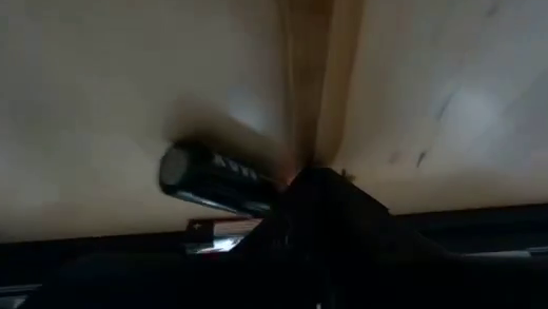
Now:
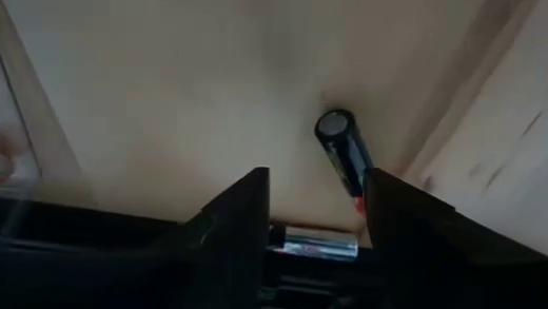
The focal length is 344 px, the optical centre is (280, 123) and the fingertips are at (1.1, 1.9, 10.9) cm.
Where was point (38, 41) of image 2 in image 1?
out of view
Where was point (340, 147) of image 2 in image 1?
[195, 189]
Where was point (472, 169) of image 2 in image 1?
[391, 157]
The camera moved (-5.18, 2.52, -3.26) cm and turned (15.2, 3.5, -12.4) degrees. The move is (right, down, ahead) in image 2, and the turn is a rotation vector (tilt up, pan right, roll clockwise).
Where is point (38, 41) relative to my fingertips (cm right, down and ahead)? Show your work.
Same point in image 1: out of view, so can't triangulate
Depth ~ 9.6 cm
Right of the camera = (x - centre x) * depth / focal length = (38 - 280) * 9.6 / 344 = -6.8 cm
Down from the camera = (y - centre y) * depth / focal length = (41 - 123) * 9.6 / 344 = -2.3 cm
From the fingertips = (right, down, depth) - fingertips = (-6.8, -2.3, 9.6) - (1.1, 1.9, 10.9) = (-7.9, -4.2, -1.3) cm
If I closed now, would that point be between the fingertips? no
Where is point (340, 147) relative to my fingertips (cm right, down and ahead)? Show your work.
Same point in image 1: (195, 189)
Lens distortion: small
Without the rotation = (195, 189) rotated by (-15.2, -3.5, 12.4) degrees = (140, 267)
Shift in x = 140 - 340 = -200 px
Pixels from centre = 140 - 280 = -140 px
Depth = (focal length * move right - pixels from centre * move ahead) / shift = (344 * (-5.18) - (-140) * (-3.26)) / (-200) = (-1781.92 - 456.4) / (-200) = -2238.32 / (-200) = 11.2 cm
Right of the camera = (x - centre x) * depth / focal length = (340 - 280) * 11.2 / 344 = 2.0 cm
Down from the camera = (y - centre y) * depth / focal length = (147 - 123) * 11.2 / 344 = 0.8 cm
From the fingertips = (right, down, depth) - fingertips = (2.0, 0.8, 11.2) - (1.1, 1.9, 10.9) = (0.9, -1.1, 0.3) cm
If I closed now, would that point be between the fingertips? maybe
